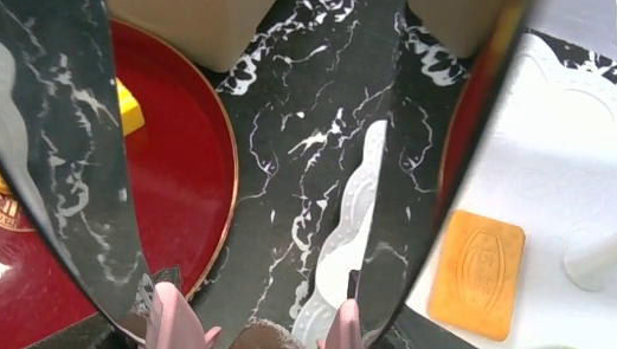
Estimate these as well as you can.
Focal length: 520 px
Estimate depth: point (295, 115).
It's roughly 430 mm from the lens.
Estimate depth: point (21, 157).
It's roughly 60 mm from the lens.
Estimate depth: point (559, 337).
It's roughly 223 mm from the lens.
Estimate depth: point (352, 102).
It's roughly 443 mm from the lens.
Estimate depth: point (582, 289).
It's roughly 233 mm from the lens.
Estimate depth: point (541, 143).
It's roughly 254 mm from the lens.
